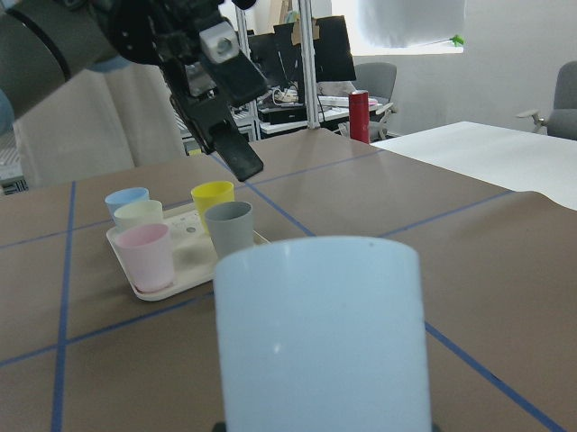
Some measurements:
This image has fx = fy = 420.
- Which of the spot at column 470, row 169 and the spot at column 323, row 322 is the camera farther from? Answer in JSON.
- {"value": "spot at column 470, row 169"}
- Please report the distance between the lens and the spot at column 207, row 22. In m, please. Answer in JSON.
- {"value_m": 0.30}
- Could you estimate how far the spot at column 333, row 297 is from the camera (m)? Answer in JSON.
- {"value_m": 0.12}
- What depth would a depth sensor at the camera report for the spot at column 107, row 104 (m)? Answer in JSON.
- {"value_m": 1.65}
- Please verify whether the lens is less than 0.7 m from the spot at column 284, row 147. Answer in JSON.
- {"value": false}
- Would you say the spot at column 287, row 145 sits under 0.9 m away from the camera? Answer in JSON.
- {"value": false}
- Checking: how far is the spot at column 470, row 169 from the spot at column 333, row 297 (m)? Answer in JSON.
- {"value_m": 1.23}
